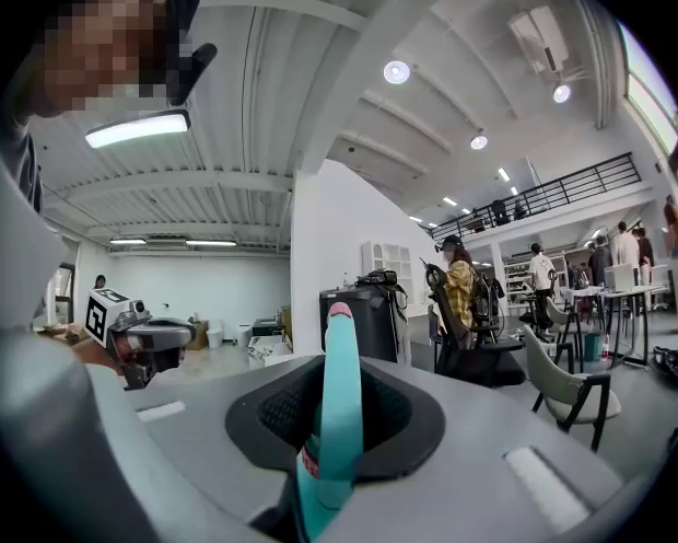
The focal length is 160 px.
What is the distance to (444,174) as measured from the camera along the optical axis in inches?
222.03

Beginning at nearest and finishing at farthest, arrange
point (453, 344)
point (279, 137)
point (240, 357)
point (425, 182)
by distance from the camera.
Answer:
1. point (453, 344)
2. point (279, 137)
3. point (240, 357)
4. point (425, 182)

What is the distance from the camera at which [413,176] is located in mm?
6661

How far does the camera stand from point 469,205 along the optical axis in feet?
19.593

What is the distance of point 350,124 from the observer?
426.1cm

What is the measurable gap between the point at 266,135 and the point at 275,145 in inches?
6.36

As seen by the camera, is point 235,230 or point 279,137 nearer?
point 279,137

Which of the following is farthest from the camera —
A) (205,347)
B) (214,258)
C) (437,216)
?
(437,216)

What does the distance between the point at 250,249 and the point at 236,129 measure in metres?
3.754

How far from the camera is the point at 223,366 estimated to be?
2.498 meters

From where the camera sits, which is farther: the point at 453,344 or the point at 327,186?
the point at 327,186

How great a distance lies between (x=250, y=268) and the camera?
4516 mm

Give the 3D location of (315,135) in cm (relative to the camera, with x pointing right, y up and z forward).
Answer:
(-20.6, 118.7, 119.0)

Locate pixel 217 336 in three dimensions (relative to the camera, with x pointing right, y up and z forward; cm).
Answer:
(-321.2, -171.8, 361.6)

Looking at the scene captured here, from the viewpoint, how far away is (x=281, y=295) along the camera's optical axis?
15.641 ft

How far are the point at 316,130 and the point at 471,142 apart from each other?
17.185 feet

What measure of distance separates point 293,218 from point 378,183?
6.906 meters

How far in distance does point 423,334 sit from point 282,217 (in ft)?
11.381

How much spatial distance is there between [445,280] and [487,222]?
19.796 feet

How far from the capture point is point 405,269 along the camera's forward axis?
122.20 inches

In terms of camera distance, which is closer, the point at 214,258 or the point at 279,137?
the point at 279,137

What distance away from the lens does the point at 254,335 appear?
2235 mm

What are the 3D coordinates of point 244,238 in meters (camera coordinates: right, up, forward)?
(-2.409, 0.848, 3.831)
